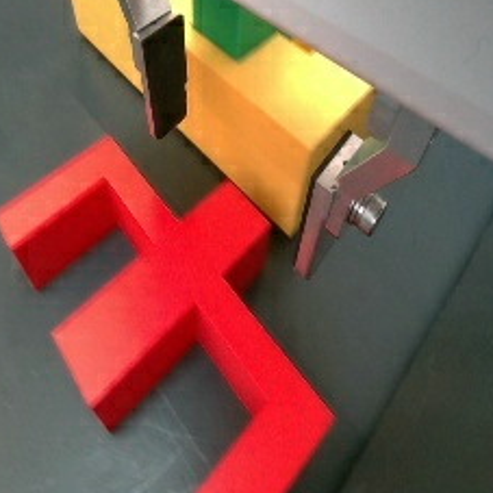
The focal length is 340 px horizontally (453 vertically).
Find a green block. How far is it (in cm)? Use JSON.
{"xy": [233, 29], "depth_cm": 17.3}
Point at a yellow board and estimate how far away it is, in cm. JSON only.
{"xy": [268, 120], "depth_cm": 16.3}
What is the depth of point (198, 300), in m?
0.145
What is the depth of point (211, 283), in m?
0.149
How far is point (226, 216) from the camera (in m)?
0.166
